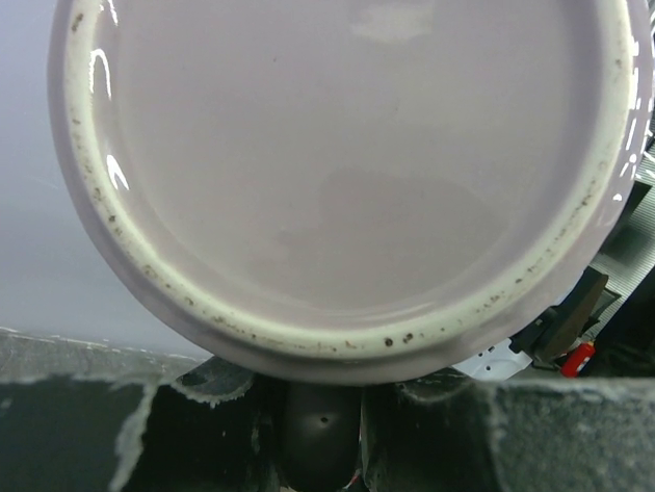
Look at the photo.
the spot at <413, 99> range from camera: 6.7cm
depth at the spot at <603, 428>: 3.1cm
which farther the spot at <333, 303> or the spot at <29, 311>: the spot at <29, 311>
range to the spot at <200, 13>: 6.6cm
farther from camera (the spot at <99, 92> vs the spot at <188, 352>): the spot at <188, 352>
distance between the spot at <333, 303> and the spot at <200, 13>: 5.2cm
